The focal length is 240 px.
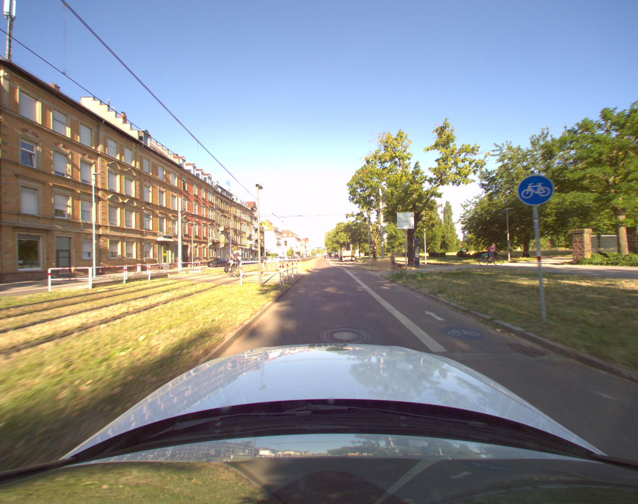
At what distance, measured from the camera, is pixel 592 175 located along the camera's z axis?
13527mm

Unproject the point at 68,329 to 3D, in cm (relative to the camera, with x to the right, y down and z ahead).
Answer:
(-491, 150, 490)

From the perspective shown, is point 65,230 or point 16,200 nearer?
point 16,200

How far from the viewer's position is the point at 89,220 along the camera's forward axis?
81.1 feet

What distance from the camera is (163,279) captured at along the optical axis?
53.6ft

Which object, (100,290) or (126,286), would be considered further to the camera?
(126,286)

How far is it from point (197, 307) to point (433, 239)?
144ft

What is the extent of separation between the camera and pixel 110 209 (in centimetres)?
2691

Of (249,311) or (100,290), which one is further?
(100,290)

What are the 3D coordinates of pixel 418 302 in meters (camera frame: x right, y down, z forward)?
(3.12, 1.56, 7.56)

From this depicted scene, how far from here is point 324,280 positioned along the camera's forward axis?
14190 mm

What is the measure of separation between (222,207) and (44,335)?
2145 inches

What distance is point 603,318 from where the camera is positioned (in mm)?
4573

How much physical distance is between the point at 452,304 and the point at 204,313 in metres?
6.57

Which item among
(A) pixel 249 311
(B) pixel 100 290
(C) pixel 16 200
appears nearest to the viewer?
(A) pixel 249 311

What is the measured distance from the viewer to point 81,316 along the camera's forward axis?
595 centimetres

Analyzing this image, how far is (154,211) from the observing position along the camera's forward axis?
33574 mm

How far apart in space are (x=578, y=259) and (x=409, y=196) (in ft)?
37.7

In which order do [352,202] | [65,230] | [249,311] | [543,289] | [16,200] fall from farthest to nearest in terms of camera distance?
[352,202] > [65,230] > [16,200] > [543,289] > [249,311]

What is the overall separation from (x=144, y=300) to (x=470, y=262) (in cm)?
2397

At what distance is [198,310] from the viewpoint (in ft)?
19.3

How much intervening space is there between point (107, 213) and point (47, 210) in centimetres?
541

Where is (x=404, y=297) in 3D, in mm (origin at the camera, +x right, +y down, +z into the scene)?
(3000, 1569, 8445)
